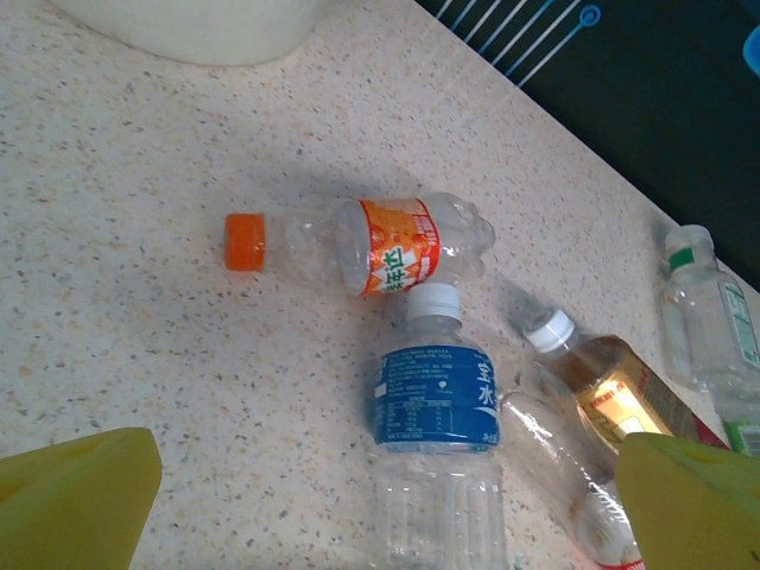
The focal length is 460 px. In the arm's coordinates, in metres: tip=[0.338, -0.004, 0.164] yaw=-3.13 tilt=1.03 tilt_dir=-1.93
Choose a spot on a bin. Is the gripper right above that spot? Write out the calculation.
Bin: pixel (202, 30)
Where the gripper would land: (218, 482)
Offset right in the picture ≈ -0.055 m
Offset up in the picture ≈ 0.239 m
Picture right, in the arm's axes = (cos(yaw), sin(yaw)) = (cos(-3.13), sin(-3.13)) = (-1.000, -0.012)
Picture up, in the arm's axes = (-sin(yaw), cos(yaw)) = (0.012, -1.000)
Move = offset right * picture right + offset up * picture up = -0.055 * (-1.000, -0.012) + 0.239 * (0.012, -1.000) = (0.058, -0.238) m
Goal = tip + move = (0.338, -0.004) + (0.058, -0.238) = (0.396, -0.242) m
Length of the move = sqrt(0.058^2 + (-0.238)^2) = 0.245 m
Lined up (within 0.02 m)? 0.245 >= 0.02, so no
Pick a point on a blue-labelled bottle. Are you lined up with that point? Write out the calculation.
Blue-labelled bottle: pixel (434, 398)
Where the gripper would land: (218, 482)
Offset right in the picture ≈ 0.081 m
Offset up in the picture ≈ 0.038 m
Picture right, in the arm's axes = (cos(yaw), sin(yaw)) = (cos(-3.13), sin(-3.13)) = (-1.000, -0.012)
Picture up, in the arm's axes = (-sin(yaw), cos(yaw)) = (0.012, -1.000)
Move = offset right * picture right + offset up * picture up = 0.081 * (-1.000, -0.012) + 0.038 * (0.012, -1.000) = (-0.081, -0.039) m
Goal = tip + move = (0.338, -0.004) + (-0.081, -0.039) = (0.257, -0.043) m
Length of the move = sqrt((-0.081)^2 + (-0.039)^2) = 0.090 m
Lined up (within 0.02 m)? 0.090 >= 0.02, so no
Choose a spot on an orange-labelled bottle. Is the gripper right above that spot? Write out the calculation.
Orange-labelled bottle: pixel (398, 247)
Where the gripper would land: (218, 482)
Offset right in the picture ≈ 0.063 m
Offset up in the picture ≈ 0.116 m
Picture right, in the arm's axes = (cos(yaw), sin(yaw)) = (cos(-3.13), sin(-3.13)) = (-1.000, -0.012)
Picture up, in the arm's axes = (-sin(yaw), cos(yaw)) = (0.012, -1.000)
Move = offset right * picture right + offset up * picture up = 0.063 * (-1.000, -0.012) + 0.116 * (0.012, -1.000) = (-0.062, -0.117) m
Goal = tip + move = (0.338, -0.004) + (-0.062, -0.117) = (0.276, -0.121) m
Length of the move = sqrt((-0.062)^2 + (-0.117)^2) = 0.132 m
Lined up (within 0.02 m)? 0.132 >= 0.02, so no
